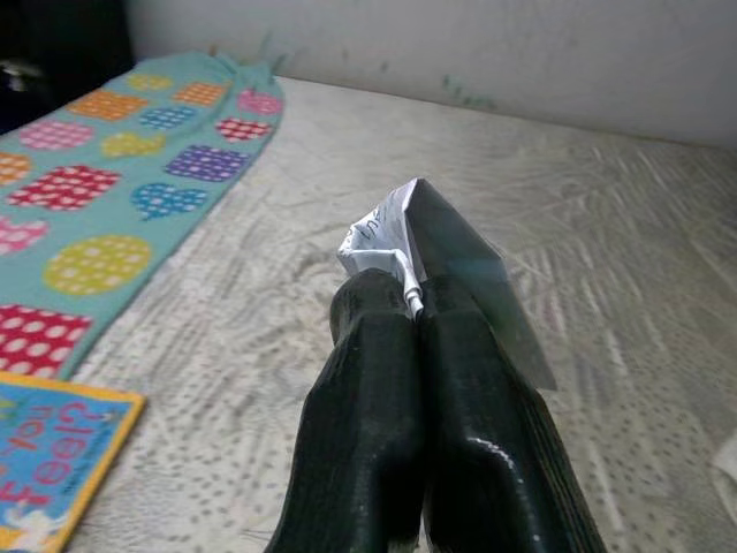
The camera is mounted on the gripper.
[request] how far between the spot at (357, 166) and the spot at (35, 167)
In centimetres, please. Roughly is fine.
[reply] 59 centimetres
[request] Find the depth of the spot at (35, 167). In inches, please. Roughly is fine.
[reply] 33 inches
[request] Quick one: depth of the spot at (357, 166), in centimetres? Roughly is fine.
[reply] 98 centimetres
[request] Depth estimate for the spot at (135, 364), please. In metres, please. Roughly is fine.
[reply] 0.53 metres
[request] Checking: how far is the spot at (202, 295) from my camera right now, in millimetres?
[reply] 631 millimetres
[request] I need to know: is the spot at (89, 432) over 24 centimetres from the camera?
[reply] yes
